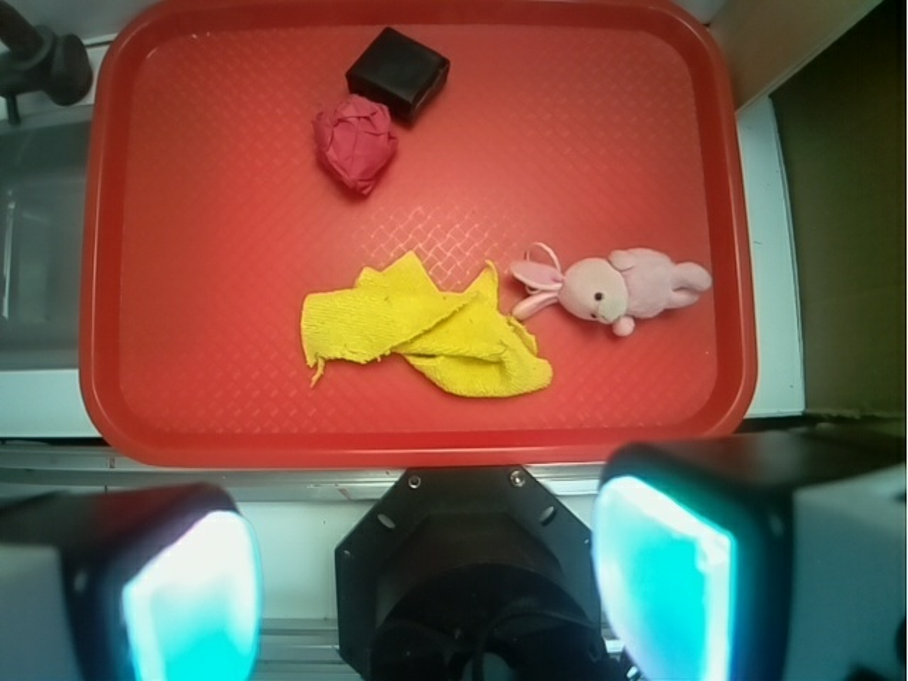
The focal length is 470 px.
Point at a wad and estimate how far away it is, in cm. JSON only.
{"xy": [356, 138], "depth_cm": 27.1}
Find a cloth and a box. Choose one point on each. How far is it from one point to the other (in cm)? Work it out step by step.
Cloth: pixel (424, 335), depth ~ 27.3 cm
Box: pixel (399, 73), depth ~ 27.1 cm
Gap in the image plane ~ 15.6 cm
Depth gap = 27.3 - 27.1 = 0.2 cm
Straight-line distance = sqrt(gap in the image plane**2 + depth gap**2) = sqrt(15.6**2 + 0.2**2) = 15.6 cm
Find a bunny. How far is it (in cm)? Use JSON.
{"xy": [615, 284], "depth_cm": 26.5}
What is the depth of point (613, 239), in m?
0.29
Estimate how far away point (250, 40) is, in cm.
29.6
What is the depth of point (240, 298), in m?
0.29
